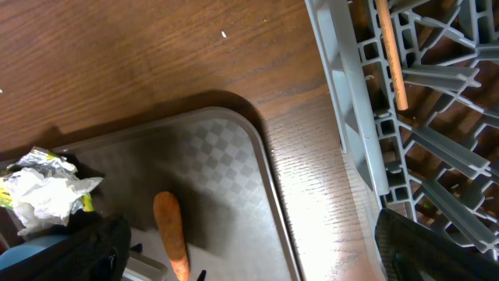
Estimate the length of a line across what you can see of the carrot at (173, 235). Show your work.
Real size ≈ 2.4 cm
Edge pixels: (162, 238), (182, 234)
Size in the image = √((182 - 162)² + (238 - 234)²) = 20 px
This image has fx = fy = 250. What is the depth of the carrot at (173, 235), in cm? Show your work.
Depth = focal length · real size / size in the image = 250 · 2.4 / 20 = 30.0 cm
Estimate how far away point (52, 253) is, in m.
0.06
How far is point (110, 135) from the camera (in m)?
0.29
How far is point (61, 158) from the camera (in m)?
0.30
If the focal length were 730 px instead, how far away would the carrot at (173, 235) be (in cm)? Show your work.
Depth = focal length · real size / size in the image = 730 · 2.4 / 20 = 87.6 cm
